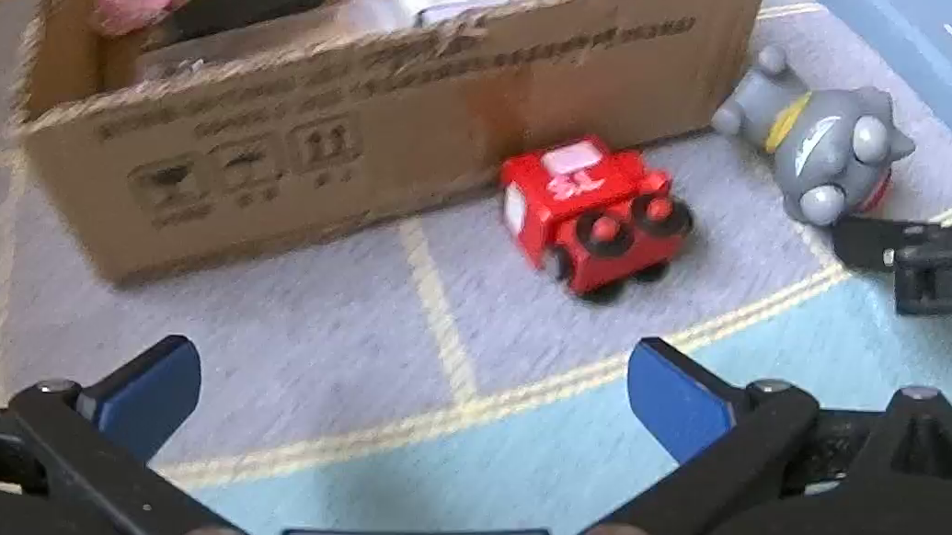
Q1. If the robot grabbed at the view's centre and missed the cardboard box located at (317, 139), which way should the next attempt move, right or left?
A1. left

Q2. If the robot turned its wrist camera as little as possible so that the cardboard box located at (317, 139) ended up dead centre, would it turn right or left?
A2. left

